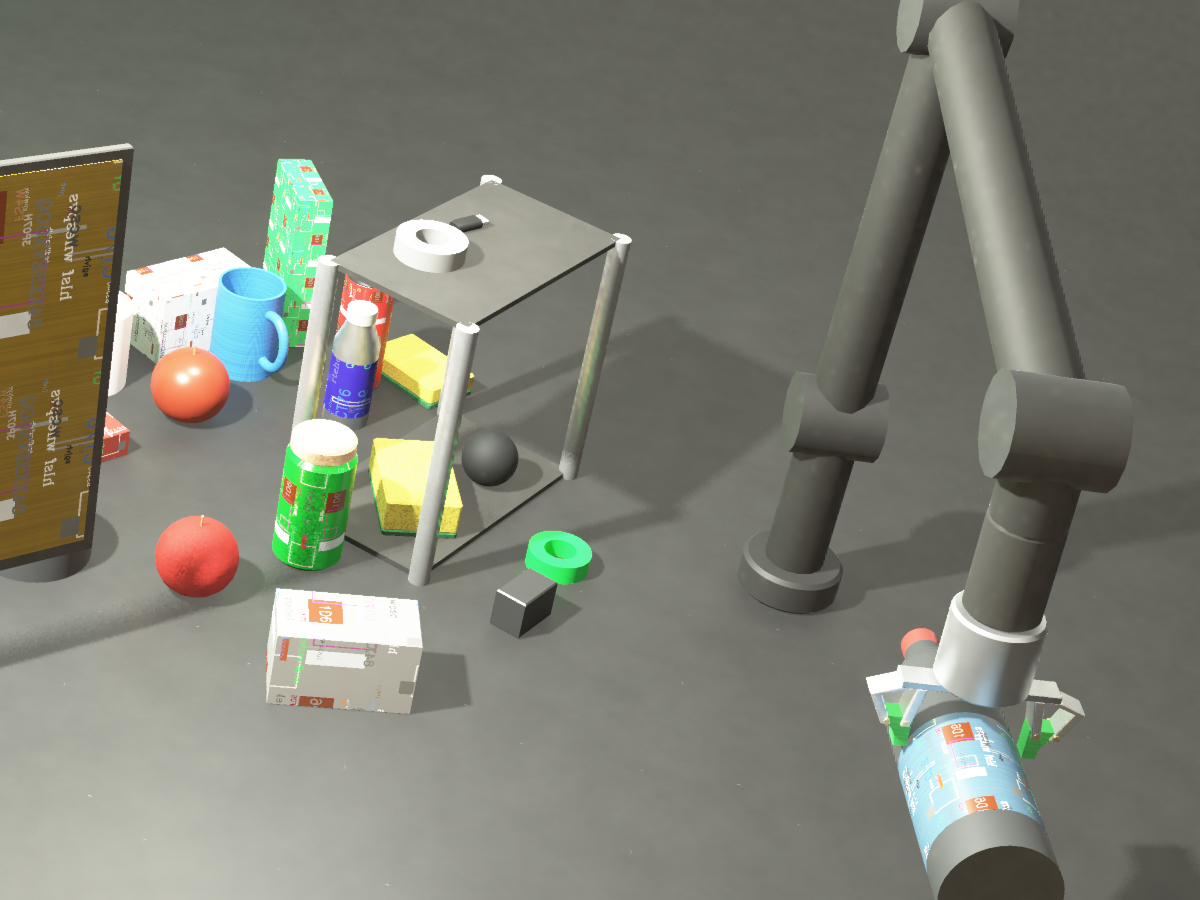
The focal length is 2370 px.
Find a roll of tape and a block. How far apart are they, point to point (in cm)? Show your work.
Roll of tape: pixel (561, 548), depth ≈ 229.0 cm
Block: pixel (523, 602), depth ≈ 215.0 cm
Offset across the image ≈ 5.4 cm
Depth offset = 229.0 − 215.0 = 14.0 cm
Straight-line distance = √(offset across the image² + depth offset²) = √(5.4² + 14.0²) = 15.0 cm
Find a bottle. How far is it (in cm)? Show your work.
Location: (971, 797)
Opposite edges: (912, 819), (1029, 785)
Span in pixels = √((1029 − 912)² + (819 − 785)²) = 122 px
True span ≈ 8.6 cm
Depth = focal length × true span ÷ span in pixels = 2370 × 8.6 ÷ 122 = 167.1 cm
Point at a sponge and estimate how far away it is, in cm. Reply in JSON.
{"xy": [406, 487], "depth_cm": 226.1}
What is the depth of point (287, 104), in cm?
304.8
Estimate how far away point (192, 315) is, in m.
2.445
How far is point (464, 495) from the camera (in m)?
2.342
